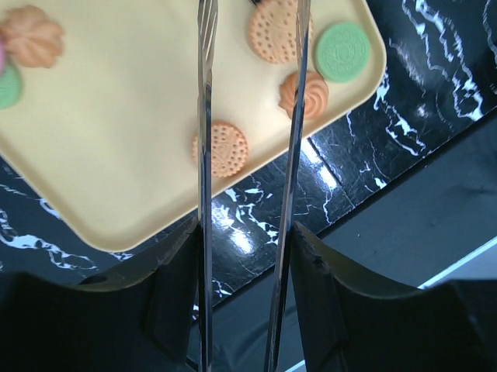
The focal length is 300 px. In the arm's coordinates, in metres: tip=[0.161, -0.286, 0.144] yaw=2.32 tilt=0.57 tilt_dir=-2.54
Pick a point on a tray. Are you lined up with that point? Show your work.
Tray: at (97, 135)
Spot straight below the gripper: (234, 170)
Error right in the image ≈ -0.116 m
Error up in the image ≈ 0.030 m
Image right, in the arm's axes = (cos(yaw), sin(yaw)) = (cos(2.32), sin(2.32)) = (-0.681, 0.732)
Image up, in the arm's axes = (-sin(yaw), cos(yaw)) = (-0.732, -0.681)
Move = error right × image right + error up × image up = -0.116 × (-0.681, 0.732) + 0.030 × (-0.732, -0.681) = (0.057, -0.105) m
Target = tip + move = (0.161, -0.286) + (0.057, -0.105) = (0.218, -0.391) m
Length of the move = √(0.057² + (-0.105)²) = 0.119 m
Lined up (within 0.02 m)? 0.119 ≥ 0.02, so no
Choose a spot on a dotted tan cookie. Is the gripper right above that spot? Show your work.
Dotted tan cookie: at (230, 146)
Spot straight below the gripper: (234, 170)
Error right in the image ≈ -0.004 m
Error up in the image ≈ 0.021 m
Image right, in the arm's axes = (cos(yaw), sin(yaw)) = (cos(2.32), sin(2.32)) = (-0.681, 0.732)
Image up, in the arm's axes = (-sin(yaw), cos(yaw)) = (-0.732, -0.681)
Move = error right × image right + error up × image up = -0.004 × (-0.681, 0.732) + 0.021 × (-0.732, -0.681) = (-0.013, -0.017) m
Target = tip + move = (0.161, -0.286) + (-0.013, -0.017) = (0.148, -0.303) m
Length of the move = √((-0.013)² + (-0.017)²) = 0.021 m
Lined up (within 0.02 m)? 0.021 ≥ 0.02, so no
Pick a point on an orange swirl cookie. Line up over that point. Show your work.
Orange swirl cookie: at (29, 35)
Spot straight below the gripper: (234, 170)
Error right in the image ≈ -0.148 m
Error up in the image ≈ 0.104 m
Image right, in the arm's axes = (cos(yaw), sin(yaw)) = (cos(2.32), sin(2.32)) = (-0.681, 0.732)
Image up, in the arm's axes = (-sin(yaw), cos(yaw)) = (-0.732, -0.681)
Move = error right × image right + error up × image up = -0.148 × (-0.681, 0.732) + 0.104 × (-0.732, -0.681) = (0.025, -0.179) m
Target = tip + move = (0.161, -0.286) + (0.025, -0.179) = (0.186, -0.465) m
Length of the move = √(0.025² + (-0.179)²) = 0.181 m
Lined up before moving (within 0.02 m)? 0.181 ≥ 0.02, so no
